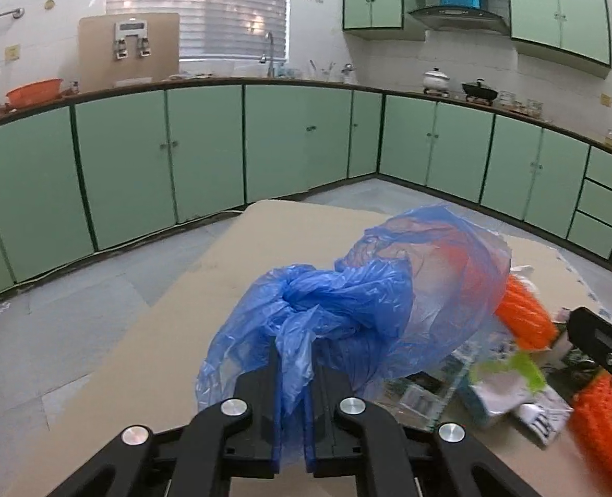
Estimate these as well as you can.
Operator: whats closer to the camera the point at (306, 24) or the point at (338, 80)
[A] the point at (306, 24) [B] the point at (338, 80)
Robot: A
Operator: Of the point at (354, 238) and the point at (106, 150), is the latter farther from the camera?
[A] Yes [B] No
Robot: A
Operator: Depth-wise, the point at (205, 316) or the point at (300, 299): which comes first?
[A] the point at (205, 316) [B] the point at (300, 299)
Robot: B
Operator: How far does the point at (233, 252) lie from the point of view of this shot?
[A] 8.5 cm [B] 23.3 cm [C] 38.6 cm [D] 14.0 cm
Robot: C
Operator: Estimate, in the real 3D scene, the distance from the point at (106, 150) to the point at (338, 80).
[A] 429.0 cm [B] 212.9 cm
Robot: B
